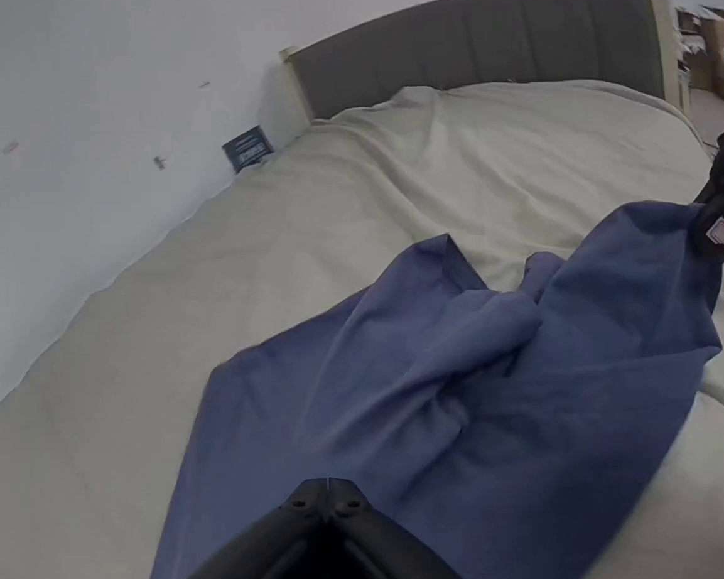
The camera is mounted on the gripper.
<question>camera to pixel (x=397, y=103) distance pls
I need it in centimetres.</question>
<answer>94.2</answer>
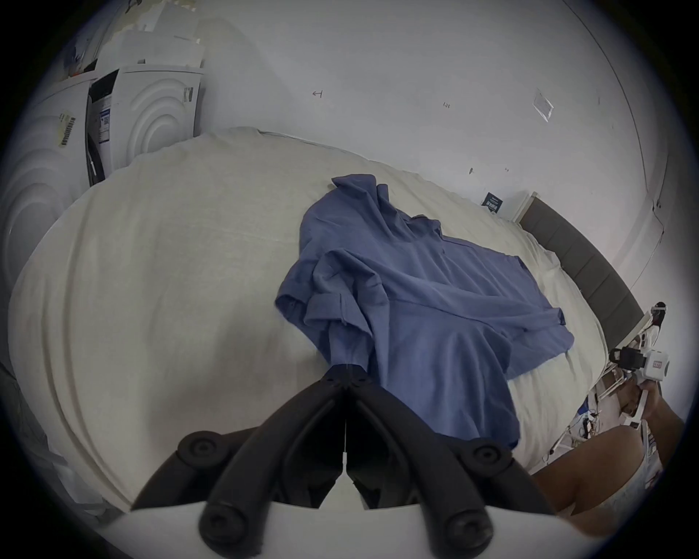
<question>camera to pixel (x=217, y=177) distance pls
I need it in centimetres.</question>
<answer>29.8</answer>
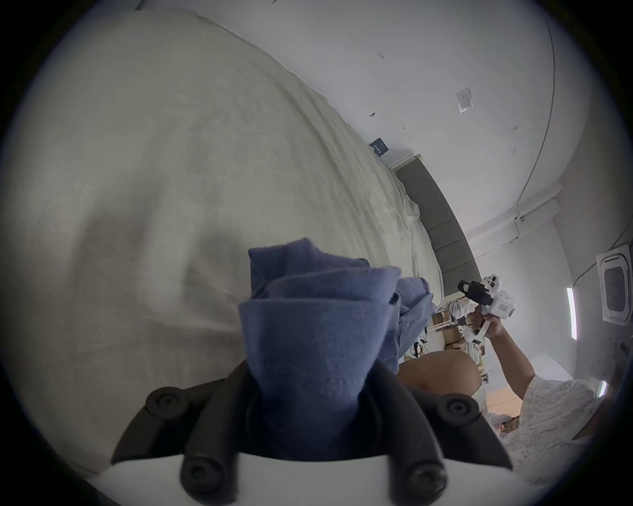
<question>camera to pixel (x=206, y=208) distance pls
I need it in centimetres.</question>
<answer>10.8</answer>
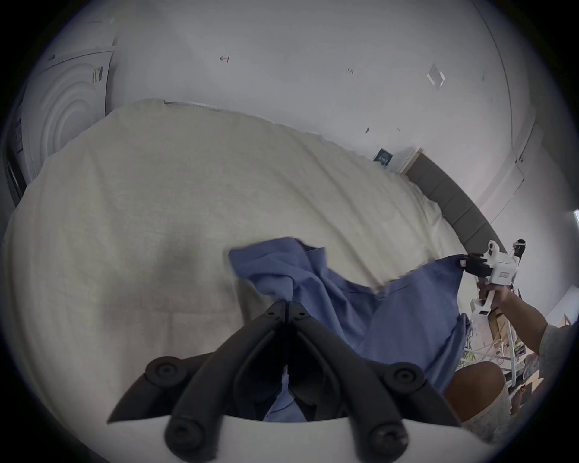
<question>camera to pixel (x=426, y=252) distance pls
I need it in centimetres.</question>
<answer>44.8</answer>
